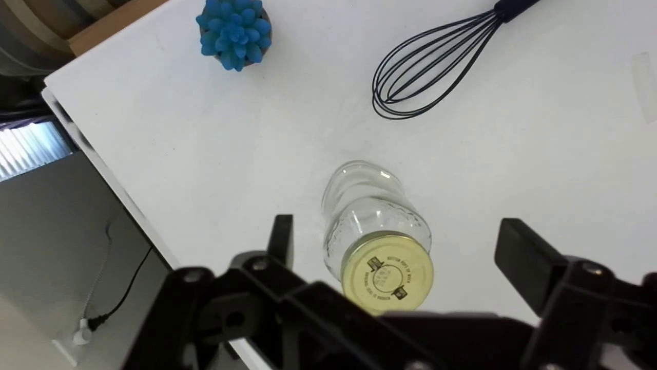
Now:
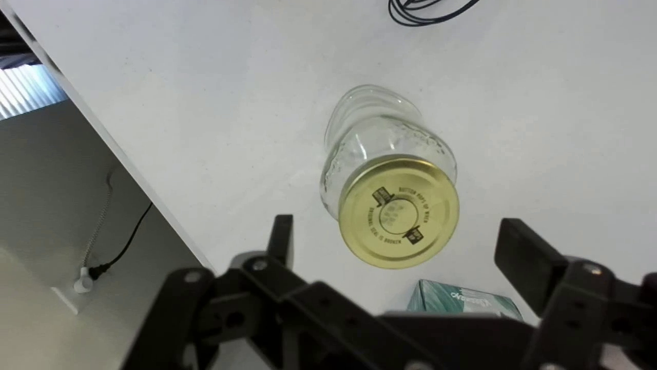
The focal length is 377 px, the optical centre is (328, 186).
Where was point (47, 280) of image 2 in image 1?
[48, 333]
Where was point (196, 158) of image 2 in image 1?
[209, 221]
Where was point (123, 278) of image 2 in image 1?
[120, 328]
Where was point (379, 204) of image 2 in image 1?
[372, 270]
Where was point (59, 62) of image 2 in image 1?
[93, 142]
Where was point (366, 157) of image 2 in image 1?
[361, 232]
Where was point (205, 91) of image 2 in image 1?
[219, 165]
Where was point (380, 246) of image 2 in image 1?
[374, 302]
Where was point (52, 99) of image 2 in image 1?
[54, 156]
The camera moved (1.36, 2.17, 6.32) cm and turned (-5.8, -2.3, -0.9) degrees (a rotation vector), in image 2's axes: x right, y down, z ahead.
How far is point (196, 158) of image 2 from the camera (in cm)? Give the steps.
Same point in image 1: (209, 221)
Lens distortion: small
With the camera's turn undone = (209, 221) rotated by (5.8, 2.3, 0.9) degrees = (226, 181)
Disparity in x = 226 - 196 = 30 px
Pixels from centre = 226 - 328 = -102 px
Depth = (focal length * move right - pixels from centre * move ahead) / disparity = (377 * 1.36 - (-102) * 6.32) / 30 = (512.72 - (-644.64)) / 30 = 1157.36 / 30 = 38.6 cm
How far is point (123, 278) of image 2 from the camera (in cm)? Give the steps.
Same point in image 1: (120, 328)
Lens distortion: small
With the camera's turn undone = (120, 328) rotated by (5.8, 2.3, 0.9) degrees = (144, 281)
Disparity in x = 144 - 123 = 21 px
Pixels from centre = 144 - 328 = -184 px
Depth = (focal length * move right - pixels from centre * move ahead) / disparity = (377 * 1.36 - (-184) * 6.32) / 21 = (512.72 - (-1162.88)) / 21 = 1675.6 / 21 = 79.8 cm
